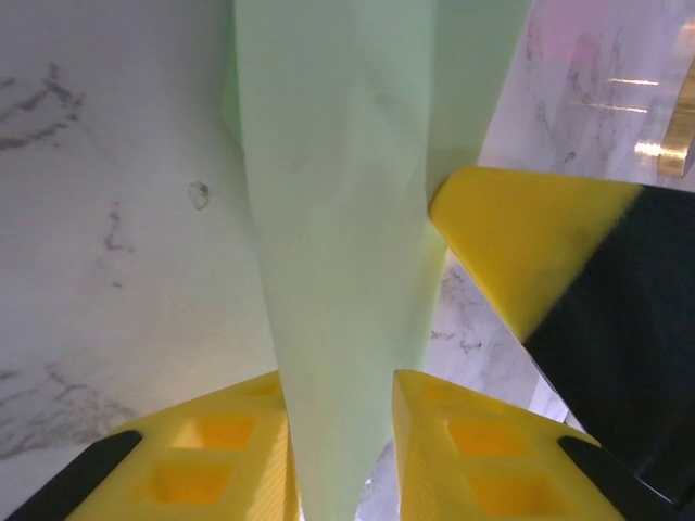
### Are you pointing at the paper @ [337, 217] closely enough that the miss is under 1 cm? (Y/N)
N.

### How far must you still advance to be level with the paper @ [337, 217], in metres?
Approx. 0.026 m.

